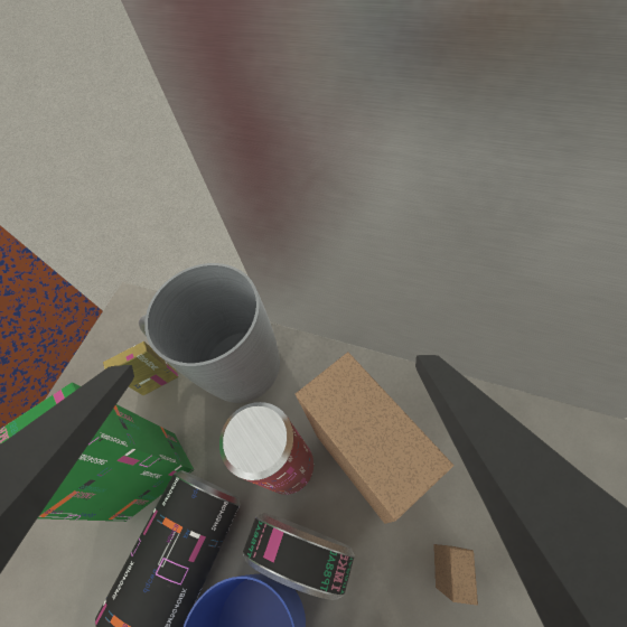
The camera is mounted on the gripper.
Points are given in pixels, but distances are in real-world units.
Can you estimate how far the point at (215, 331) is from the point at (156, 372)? About 75 mm.
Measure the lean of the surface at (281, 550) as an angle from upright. About 80°.
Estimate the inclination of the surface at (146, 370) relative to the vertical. About 0°.
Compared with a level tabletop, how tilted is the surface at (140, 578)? About 7°.
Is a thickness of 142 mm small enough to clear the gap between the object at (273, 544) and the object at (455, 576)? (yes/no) No.
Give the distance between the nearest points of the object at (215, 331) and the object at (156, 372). About 4 mm.
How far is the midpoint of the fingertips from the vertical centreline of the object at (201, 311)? About 154 mm.
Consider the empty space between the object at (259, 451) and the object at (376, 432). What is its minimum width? About 13 mm.
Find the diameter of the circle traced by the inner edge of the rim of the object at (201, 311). About 94 mm.
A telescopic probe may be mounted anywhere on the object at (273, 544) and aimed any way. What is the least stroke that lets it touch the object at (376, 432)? About 34 mm.
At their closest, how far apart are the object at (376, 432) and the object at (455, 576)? About 38 mm.
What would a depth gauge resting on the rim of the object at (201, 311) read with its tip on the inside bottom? About 126 mm.
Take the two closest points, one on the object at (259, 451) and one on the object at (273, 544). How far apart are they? About 18 mm.
